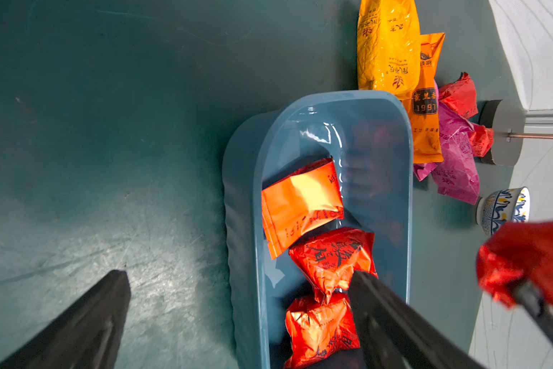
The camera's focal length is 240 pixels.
Q: Along the approach direction, how far must the gripper still advance to reach the red tea bag at 338,252? Reply in plain English.
A: The red tea bag at 338,252: 8.6cm.
Q: Along the approach direction, how far must the gripper still advance to reach the blue storage box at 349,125? Reply in plain English.
A: The blue storage box: 15.0cm.
Q: Along the approach direction, how far must the gripper still advance to reach the yellow tea bag at 388,38? Reply in plain English.
A: The yellow tea bag at 388,38: 18.2cm.
Q: What lateral offset separates the blue storage box from the gripper's fingertips? Reply in plain English.
A: Approximately 10.2cm to the right.
Q: How far left or right should I steer the arm to line up with the red tea bag at 338,252? Reply in plain English.
A: Close to 8.3cm to the right.
